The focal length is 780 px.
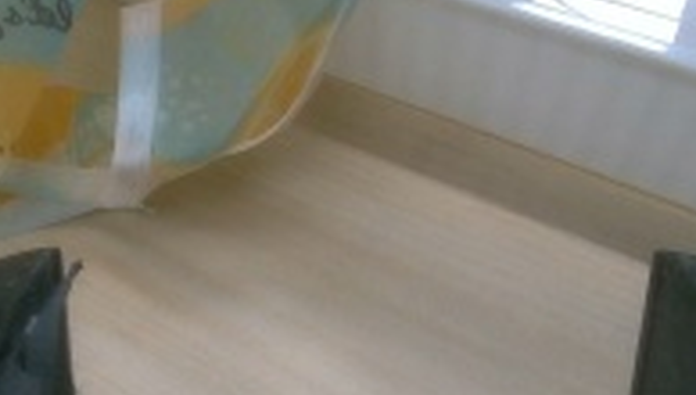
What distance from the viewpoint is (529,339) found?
15.7 centimetres

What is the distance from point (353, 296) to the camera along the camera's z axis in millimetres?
161

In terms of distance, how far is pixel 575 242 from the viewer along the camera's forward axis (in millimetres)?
171

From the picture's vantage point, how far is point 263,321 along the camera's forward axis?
15.7 centimetres
